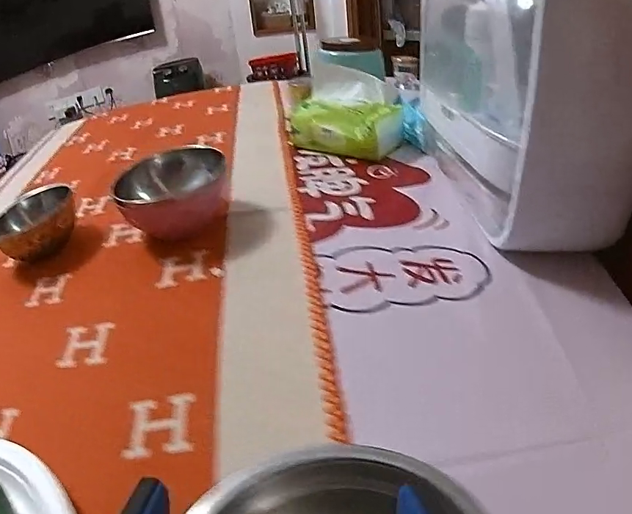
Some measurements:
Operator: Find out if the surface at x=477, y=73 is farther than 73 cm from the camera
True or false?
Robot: false
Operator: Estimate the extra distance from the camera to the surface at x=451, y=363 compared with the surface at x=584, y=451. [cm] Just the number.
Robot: 6
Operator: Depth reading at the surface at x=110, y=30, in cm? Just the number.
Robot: 182
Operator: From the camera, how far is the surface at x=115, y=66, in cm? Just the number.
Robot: 198
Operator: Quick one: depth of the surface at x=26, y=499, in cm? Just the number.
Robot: 20
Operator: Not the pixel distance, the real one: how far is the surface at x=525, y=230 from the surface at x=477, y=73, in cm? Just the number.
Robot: 15
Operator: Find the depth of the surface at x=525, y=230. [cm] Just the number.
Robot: 37
